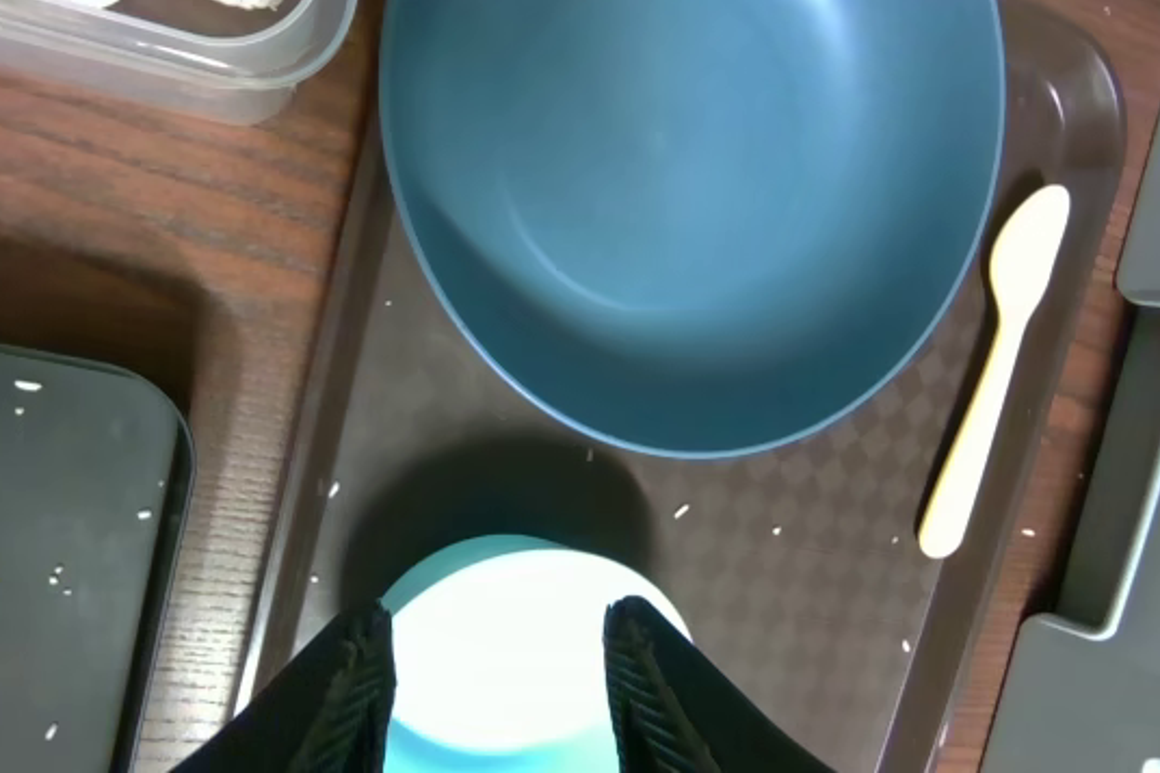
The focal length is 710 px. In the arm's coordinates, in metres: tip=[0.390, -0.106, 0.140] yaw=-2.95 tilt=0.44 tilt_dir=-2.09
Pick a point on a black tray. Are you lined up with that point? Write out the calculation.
Black tray: pixel (829, 620)
Where the gripper would land: (360, 432)
Gap right in the image ≈ 0.194 m
Gap up in the image ≈ -0.090 m
Image right, in the arm's axes = (cos(yaw), sin(yaw)) = (cos(-2.95), sin(-2.95)) = (-0.982, -0.190)
Image up, in the arm's axes = (-sin(yaw), cos(yaw)) = (0.190, -0.982)
Move = gap right × image right + gap up × image up = 0.194 × (-0.982, -0.190) + (-0.090) × (0.190, -0.982) = (-0.208, 0.052) m
Target = tip + move = (0.390, -0.106) + (-0.208, 0.052) = (0.182, -0.054) m
Length of the move = √((-0.208)² + 0.052²) = 0.214 m
Lined up (within 0.02 m)? 0.214 ≥ 0.02, so no
